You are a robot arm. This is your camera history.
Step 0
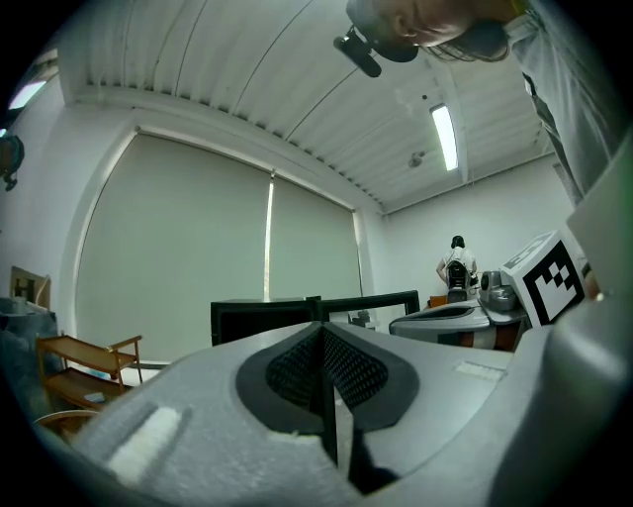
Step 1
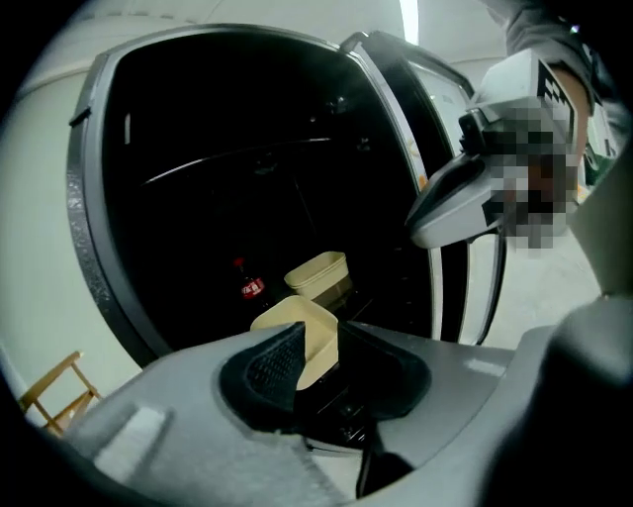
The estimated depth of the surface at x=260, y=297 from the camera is 0.31 m.
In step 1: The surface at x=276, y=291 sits 0.41 m from the camera.
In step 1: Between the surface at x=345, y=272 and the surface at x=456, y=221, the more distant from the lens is the surface at x=345, y=272.
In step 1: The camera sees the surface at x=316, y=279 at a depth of 0.34 m.
